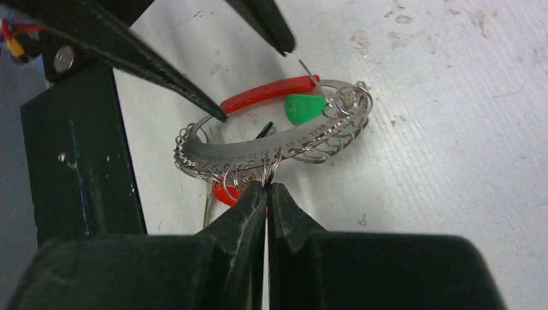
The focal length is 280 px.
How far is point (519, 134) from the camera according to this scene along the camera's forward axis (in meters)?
0.169

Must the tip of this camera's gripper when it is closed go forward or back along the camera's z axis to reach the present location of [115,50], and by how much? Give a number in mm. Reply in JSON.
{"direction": "back", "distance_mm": 40}

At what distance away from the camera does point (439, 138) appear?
0.183 metres

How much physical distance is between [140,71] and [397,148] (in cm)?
16.2

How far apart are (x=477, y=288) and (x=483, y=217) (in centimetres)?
17.7

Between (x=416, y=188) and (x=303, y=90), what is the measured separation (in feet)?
0.335

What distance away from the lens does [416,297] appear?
30 mm

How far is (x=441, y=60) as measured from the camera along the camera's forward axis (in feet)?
0.619

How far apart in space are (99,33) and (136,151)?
177 millimetres

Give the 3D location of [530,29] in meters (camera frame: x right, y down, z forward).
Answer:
(0.162, -0.079, 0.174)

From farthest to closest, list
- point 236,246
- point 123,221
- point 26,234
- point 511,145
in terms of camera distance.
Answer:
point 26,234
point 123,221
point 511,145
point 236,246

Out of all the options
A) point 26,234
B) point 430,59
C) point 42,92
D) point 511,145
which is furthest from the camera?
point 42,92

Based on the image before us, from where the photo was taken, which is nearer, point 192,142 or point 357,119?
point 357,119

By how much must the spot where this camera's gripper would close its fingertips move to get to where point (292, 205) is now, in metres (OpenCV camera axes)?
(0.011, 0.001, -0.043)

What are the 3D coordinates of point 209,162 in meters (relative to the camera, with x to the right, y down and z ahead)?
(-0.040, 0.005, 0.179)

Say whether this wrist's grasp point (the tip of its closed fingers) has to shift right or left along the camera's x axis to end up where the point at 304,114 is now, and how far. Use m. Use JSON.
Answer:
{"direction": "right", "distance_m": 0.026}

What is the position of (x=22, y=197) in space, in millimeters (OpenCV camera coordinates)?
(-274, 48, 305)

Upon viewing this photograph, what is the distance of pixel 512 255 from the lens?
0.163m

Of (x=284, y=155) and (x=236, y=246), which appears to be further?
(x=284, y=155)

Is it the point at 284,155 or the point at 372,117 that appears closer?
the point at 284,155

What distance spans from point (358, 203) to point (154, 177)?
178 mm

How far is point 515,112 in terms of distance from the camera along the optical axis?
171 millimetres

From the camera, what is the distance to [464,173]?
0.176 m

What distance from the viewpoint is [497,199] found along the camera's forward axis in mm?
169

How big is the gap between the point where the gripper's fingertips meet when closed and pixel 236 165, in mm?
26

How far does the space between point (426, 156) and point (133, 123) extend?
0.829 ft

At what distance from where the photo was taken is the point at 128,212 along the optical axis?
25.8cm
